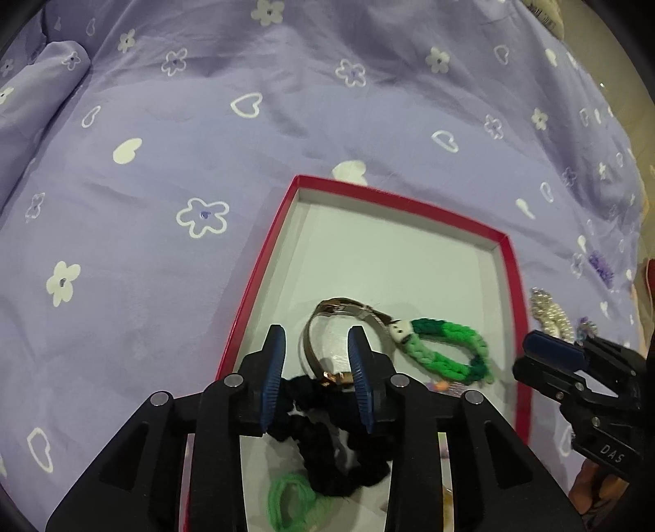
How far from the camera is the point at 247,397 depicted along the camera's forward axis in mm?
74

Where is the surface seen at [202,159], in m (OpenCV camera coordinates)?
(-0.104, -0.102, 0.202)

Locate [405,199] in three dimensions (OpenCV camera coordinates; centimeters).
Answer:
(7.6, -6.0, 19.9)

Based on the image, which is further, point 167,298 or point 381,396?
point 167,298

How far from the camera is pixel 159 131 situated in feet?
0.67

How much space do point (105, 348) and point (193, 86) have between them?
0.974ft

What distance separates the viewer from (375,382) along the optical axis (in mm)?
81

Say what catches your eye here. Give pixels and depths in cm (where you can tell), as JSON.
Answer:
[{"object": "silver crown charm", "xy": [549, 310]}, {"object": "green braided bracelet", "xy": [450, 348]}, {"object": "black scrunchie", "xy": [327, 441], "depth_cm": 11.2}, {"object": "metal-band watch", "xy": [327, 310]}, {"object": "red box", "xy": [262, 269], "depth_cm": 16.0}]

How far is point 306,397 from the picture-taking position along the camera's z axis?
12.5cm

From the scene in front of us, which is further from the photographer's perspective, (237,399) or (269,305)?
(269,305)

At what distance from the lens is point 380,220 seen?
0.21 m

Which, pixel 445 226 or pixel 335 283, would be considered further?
pixel 445 226

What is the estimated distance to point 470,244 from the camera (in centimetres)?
21.4

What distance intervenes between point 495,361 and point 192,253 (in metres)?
0.25

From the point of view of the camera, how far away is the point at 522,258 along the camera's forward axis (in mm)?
213

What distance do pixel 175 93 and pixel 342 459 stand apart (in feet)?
1.27

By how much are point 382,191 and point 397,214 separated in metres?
0.03

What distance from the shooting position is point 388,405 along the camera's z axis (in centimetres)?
7.1
